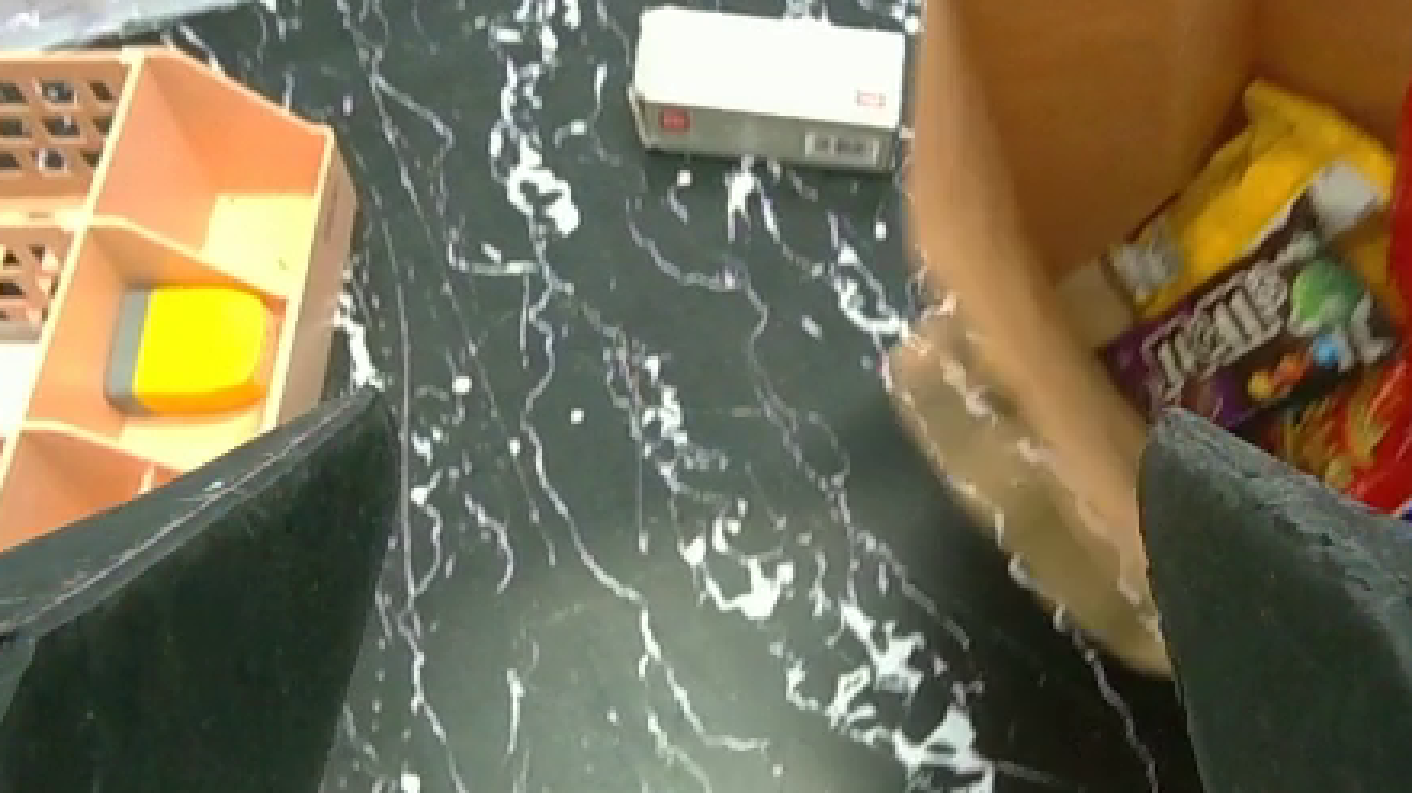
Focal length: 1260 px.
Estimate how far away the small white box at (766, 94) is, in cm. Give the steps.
Actual span: about 6.3 cm
Endpoints: (760, 154), (774, 17)
Apparent span = sqrt((774 - 760)^2 + (154 - 17)^2) = 138 px
Distance = focal length * actual span / apparent span = 1260 * 6.3 / 138 = 57.5 cm
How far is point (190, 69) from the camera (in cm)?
48.4
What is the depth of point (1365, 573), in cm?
9.3
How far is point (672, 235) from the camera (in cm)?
54.4
